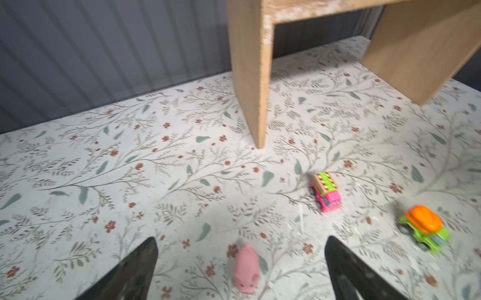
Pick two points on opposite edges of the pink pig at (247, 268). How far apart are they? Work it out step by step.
Physical span ≈ 3.1 cm
Edge pixels: (234, 267), (260, 270)
Apparent span = √((260 - 234)² + (270 - 267)²) = 26 px
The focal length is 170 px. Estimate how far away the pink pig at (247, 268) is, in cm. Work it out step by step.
Distance = focal length × physical span / apparent span = 170 × 3.1 / 26 = 20.3 cm
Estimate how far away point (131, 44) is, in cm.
41.8
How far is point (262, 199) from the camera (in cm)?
27.7
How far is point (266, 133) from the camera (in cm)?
36.1
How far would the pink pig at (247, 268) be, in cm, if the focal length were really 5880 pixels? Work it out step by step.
Distance = focal length × physical span / apparent span = 5880 × 3.1 / 26 = 701.1 cm
